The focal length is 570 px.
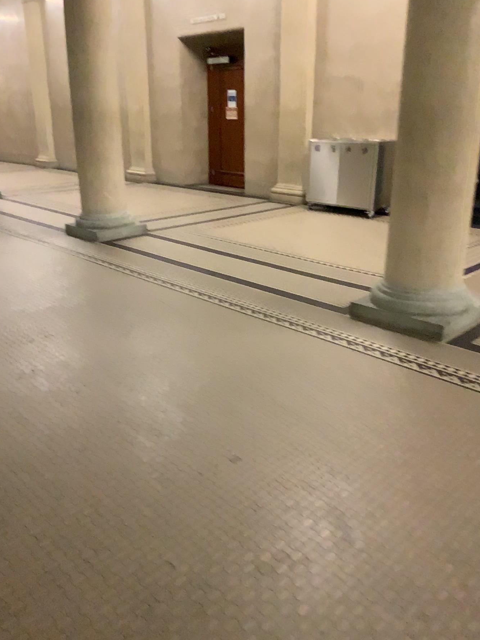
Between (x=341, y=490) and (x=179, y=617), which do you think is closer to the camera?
(x=179, y=617)

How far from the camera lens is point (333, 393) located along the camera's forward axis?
10.3 ft

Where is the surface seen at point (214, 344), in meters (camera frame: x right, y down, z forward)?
(-0.17, 0.16, 3.77)

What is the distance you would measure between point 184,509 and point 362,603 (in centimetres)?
74

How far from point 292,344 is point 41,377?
158cm

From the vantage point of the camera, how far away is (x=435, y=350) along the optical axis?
3.71 metres

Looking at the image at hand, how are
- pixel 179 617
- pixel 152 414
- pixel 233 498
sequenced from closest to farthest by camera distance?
pixel 179 617 < pixel 233 498 < pixel 152 414

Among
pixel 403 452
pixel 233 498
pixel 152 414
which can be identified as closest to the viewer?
pixel 233 498

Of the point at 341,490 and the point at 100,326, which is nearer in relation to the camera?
the point at 341,490

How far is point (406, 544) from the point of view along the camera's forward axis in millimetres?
2051

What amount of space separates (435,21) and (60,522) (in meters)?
3.36

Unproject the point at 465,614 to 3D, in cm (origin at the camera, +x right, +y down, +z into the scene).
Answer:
(69, 90, 178)

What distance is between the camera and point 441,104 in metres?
3.52

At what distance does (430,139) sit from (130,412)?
8.15 feet

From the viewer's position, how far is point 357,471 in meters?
2.45

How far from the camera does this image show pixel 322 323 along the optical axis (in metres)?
4.19

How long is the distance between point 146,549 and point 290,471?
0.71 meters

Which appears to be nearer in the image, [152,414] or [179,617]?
[179,617]

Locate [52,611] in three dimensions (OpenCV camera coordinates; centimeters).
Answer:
(-57, 89, 177)

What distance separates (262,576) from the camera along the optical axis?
6.26 feet

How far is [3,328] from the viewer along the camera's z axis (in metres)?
4.01

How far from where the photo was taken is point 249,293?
4.80 meters

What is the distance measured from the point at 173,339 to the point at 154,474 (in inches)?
59.5
